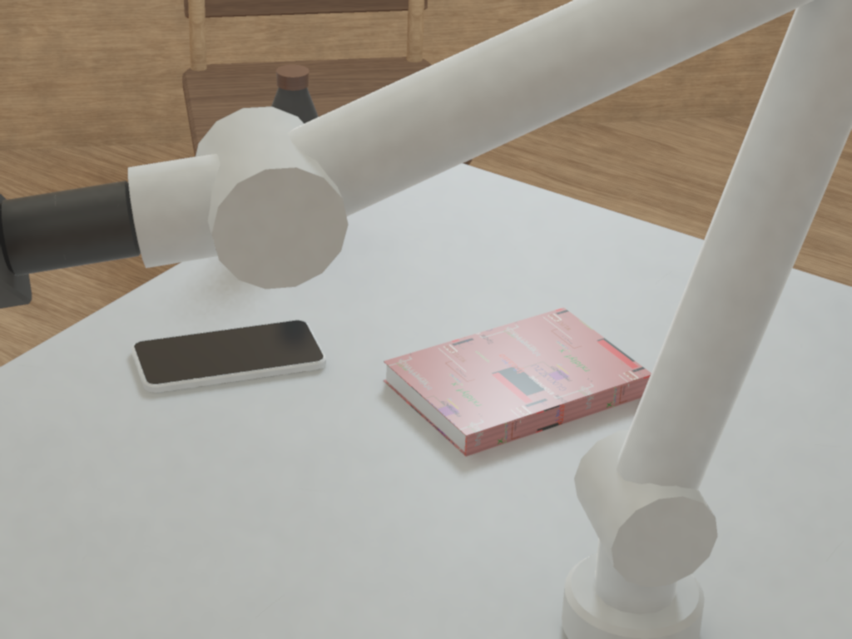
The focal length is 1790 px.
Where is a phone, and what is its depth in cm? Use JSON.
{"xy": [227, 356], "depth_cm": 147.7}
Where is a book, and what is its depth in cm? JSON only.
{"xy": [516, 380], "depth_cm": 143.9}
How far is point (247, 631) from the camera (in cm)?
119.5
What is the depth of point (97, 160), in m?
3.83
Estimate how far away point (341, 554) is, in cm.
126.9
